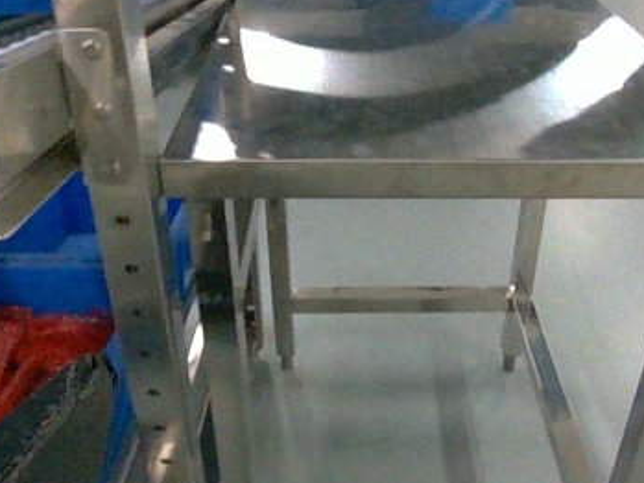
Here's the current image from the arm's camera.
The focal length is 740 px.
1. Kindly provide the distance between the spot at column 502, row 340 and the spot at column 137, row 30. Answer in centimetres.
Approx. 117.2 cm.
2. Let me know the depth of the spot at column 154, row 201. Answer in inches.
Approx. 24.2 in.
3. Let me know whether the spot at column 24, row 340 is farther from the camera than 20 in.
Yes.
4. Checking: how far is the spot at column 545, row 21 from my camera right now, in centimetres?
Approx. 98.7 cm.
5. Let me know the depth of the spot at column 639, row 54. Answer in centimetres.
Approx. 86.2 cm.
